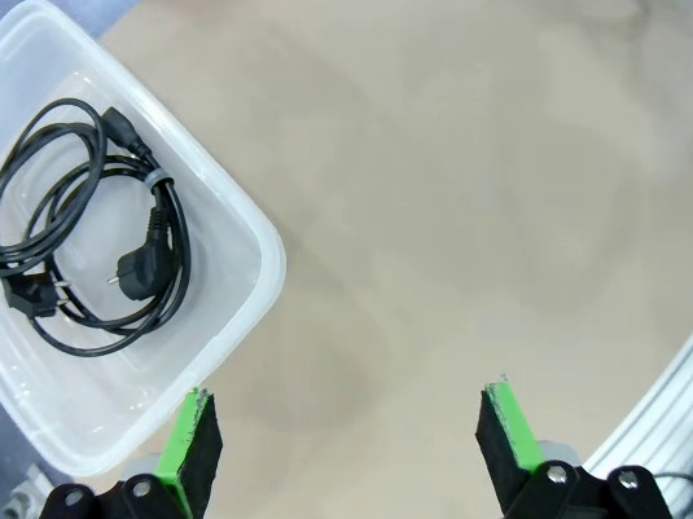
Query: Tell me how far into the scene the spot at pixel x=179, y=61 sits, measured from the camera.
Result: Seen from the camera, the spot at pixel x=179, y=61 lies at a depth of 0.383 m.
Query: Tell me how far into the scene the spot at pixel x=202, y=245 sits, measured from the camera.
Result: Seen from the camera, the spot at pixel x=202, y=245 lies at a depth of 0.361 m.
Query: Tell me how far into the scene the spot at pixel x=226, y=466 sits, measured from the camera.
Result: Seen from the camera, the spot at pixel x=226, y=466 lies at a depth of 0.345 m.
